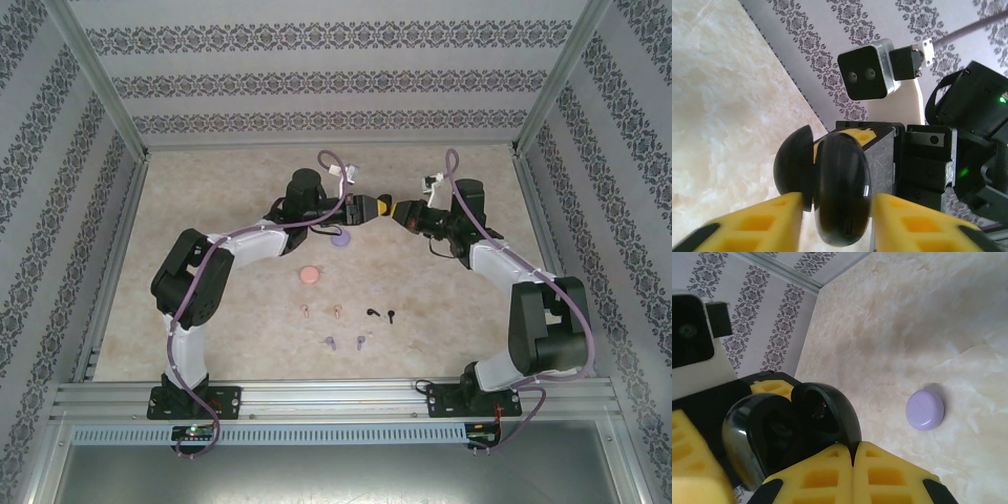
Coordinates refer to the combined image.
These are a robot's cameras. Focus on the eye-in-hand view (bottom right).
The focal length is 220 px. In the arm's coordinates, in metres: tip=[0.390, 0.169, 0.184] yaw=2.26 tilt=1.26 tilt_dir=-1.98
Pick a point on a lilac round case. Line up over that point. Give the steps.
Lilac round case: pixel (925, 409)
Where the gripper would land: (854, 454)
Offset right in the picture ~ -0.067 m, ignoring height (the point only appears right of the landing spot because of the viewpoint)
Offset up in the picture ~ 0.077 m
Picture right, in the arm's axes = (cos(yaw), sin(yaw)) = (cos(2.26), sin(2.26)) = (-0.636, 0.772)
Picture up, in the arm's axes = (-sin(yaw), cos(yaw)) = (-0.772, -0.636)
Move = offset right * picture right + offset up * picture up = -0.067 * (-0.636, 0.772) + 0.077 * (-0.772, -0.636) = (-0.017, -0.101) m
New position = tip + move = (0.390, 0.169) + (-0.017, -0.101) = (0.373, 0.068) m
Length of the move = sqrt((-0.017)**2 + (-0.101)**2) = 0.102 m
Lined up to begin with (within 0.02 m)? 0.102 >= 0.02, so no
